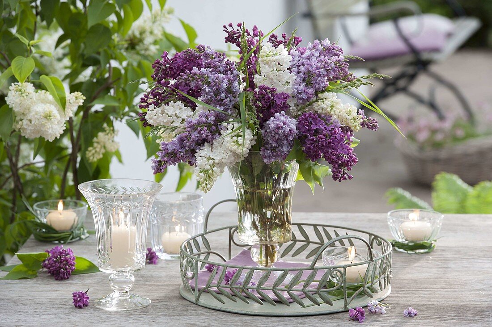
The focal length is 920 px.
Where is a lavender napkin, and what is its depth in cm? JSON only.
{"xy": [250, 262], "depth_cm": 142.7}
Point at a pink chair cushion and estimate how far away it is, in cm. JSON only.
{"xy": [411, 28], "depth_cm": 427.4}
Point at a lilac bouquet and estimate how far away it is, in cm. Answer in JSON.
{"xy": [257, 106], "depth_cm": 120.9}
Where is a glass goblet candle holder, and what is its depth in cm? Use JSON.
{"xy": [120, 234], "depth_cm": 125.6}
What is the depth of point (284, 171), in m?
1.262
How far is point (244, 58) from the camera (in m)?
1.221
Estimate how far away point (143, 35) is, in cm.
181.2
